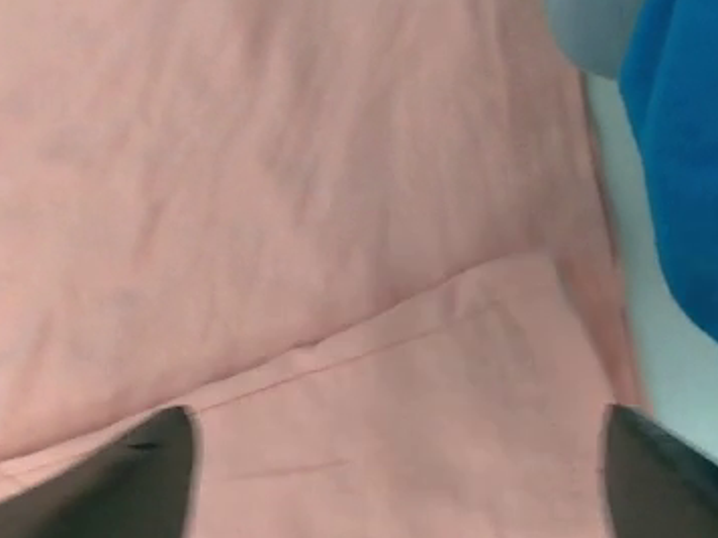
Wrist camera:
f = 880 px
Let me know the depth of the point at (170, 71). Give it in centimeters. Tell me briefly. The point at (170, 71) sits about 26.1 cm away.
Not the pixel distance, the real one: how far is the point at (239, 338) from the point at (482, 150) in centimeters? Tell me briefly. 8.6 cm
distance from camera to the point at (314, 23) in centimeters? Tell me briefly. Roughly 25.8 cm from the viewpoint.
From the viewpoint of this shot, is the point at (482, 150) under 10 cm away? No.
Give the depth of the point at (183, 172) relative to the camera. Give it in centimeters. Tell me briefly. Close to 25.6 cm.
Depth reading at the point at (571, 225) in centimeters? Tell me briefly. It's 24.0 cm away.
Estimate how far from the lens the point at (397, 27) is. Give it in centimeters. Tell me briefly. The camera is 25.5 cm from the point at (397, 27).
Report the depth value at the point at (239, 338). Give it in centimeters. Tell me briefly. About 24.7 cm.
